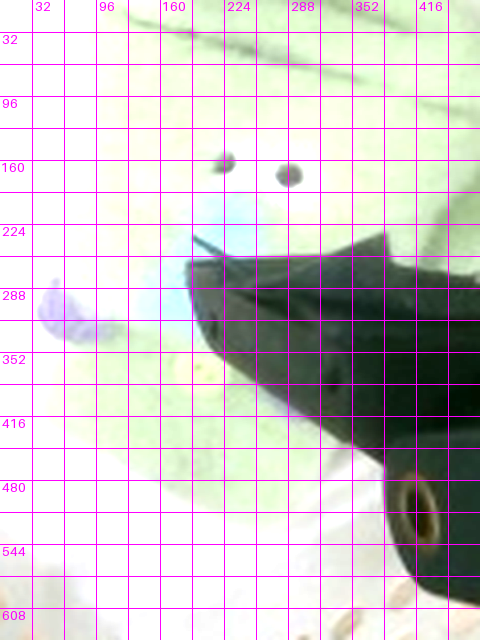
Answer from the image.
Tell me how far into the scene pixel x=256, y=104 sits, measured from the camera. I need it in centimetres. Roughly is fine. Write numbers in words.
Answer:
fifteen centimetres
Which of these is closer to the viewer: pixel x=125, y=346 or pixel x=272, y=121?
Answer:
pixel x=272, y=121
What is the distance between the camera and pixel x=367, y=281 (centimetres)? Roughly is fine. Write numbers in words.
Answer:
nine centimetres
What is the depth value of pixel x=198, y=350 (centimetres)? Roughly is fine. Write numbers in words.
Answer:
seventeen centimetres
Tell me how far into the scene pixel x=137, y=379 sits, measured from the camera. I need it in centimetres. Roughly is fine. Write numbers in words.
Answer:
eighteen centimetres
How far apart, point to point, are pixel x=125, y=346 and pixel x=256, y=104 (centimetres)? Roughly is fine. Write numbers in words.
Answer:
six centimetres
